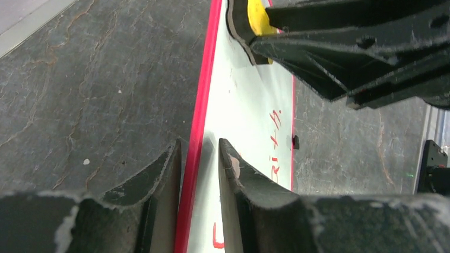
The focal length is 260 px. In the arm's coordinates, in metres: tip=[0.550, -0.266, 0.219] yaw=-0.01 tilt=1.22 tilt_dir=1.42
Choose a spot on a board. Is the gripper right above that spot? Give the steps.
Board: pixel (244, 104)
Going straight down, the gripper lands at: (199, 143)
Error right in the picture ≈ 0.052 m
Error up in the picture ≈ 0.041 m
Picture right, in the arm's axes = (cos(yaw), sin(yaw)) = (cos(-0.01), sin(-0.01)) = (1.000, -0.010)
Picture up, in the arm's axes = (-sin(yaw), cos(yaw)) = (0.010, 1.000)
Move = error right × picture right + error up × picture up = 0.052 × (1.000, -0.010) + 0.041 × (0.010, 1.000) = (0.052, 0.040) m
Goal = tip + move = (0.550, -0.266) + (0.052, 0.040) = (0.602, -0.226) m
Length of the move = √(0.052² + 0.040²) = 0.066 m
Lined up (within 0.02 m)? 0.066 ≥ 0.02, so no
